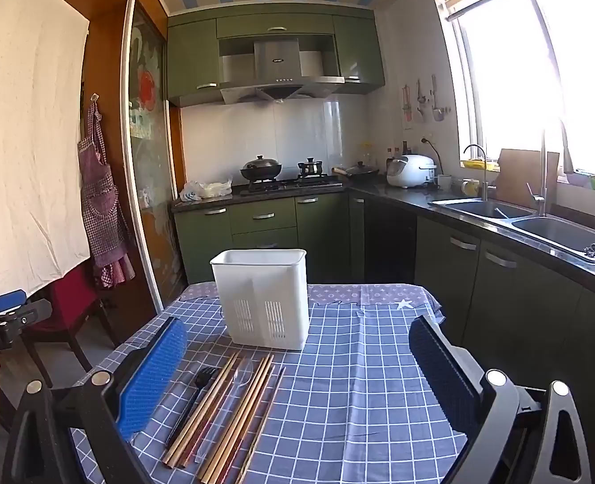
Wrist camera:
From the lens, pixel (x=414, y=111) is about 1.75 metres away.
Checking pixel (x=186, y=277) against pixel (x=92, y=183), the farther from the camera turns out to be pixel (x=186, y=277).
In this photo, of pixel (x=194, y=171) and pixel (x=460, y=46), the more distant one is pixel (x=194, y=171).
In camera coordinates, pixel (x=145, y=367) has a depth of 0.08 metres.
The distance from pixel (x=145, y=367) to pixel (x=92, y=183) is 1.45 metres.
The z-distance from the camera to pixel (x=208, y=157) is 2.21 metres.
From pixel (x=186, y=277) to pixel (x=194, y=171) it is 0.93 metres.
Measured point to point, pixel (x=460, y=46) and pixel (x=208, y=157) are 2.15 metres apart.
